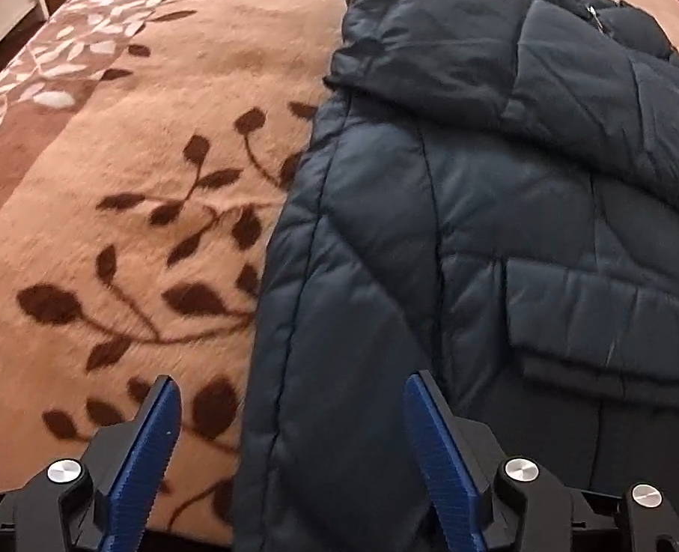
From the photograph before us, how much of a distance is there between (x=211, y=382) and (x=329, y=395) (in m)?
0.058

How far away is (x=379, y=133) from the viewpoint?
227 millimetres

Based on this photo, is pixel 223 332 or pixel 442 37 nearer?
pixel 223 332

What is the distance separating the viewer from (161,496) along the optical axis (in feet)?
0.578

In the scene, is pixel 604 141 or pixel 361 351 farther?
pixel 604 141

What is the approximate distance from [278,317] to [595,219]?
17.1 centimetres

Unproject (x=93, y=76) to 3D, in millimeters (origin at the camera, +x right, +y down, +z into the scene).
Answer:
(-184, -153, 287)

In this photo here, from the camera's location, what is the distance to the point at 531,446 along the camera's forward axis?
16.5 cm

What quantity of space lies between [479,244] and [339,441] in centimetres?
10.5

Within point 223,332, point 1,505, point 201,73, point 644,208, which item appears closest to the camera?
point 1,505

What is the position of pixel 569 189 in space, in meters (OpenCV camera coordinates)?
(0.124, -0.046, 0.220)

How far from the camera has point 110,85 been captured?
0.284m

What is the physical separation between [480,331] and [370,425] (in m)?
0.061

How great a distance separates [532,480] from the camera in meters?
0.073

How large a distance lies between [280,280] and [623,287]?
0.163 metres

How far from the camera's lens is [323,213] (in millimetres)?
197

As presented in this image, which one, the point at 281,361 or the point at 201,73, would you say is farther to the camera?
the point at 201,73

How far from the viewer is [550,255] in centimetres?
19.7

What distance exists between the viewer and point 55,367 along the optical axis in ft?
0.583

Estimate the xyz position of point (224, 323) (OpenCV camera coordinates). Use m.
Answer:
(-0.051, 0.021, 0.198)

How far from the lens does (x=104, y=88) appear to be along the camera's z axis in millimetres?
281

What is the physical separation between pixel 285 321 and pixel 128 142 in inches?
6.57

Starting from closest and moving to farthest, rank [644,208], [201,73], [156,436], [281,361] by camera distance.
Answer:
[156,436], [281,361], [644,208], [201,73]
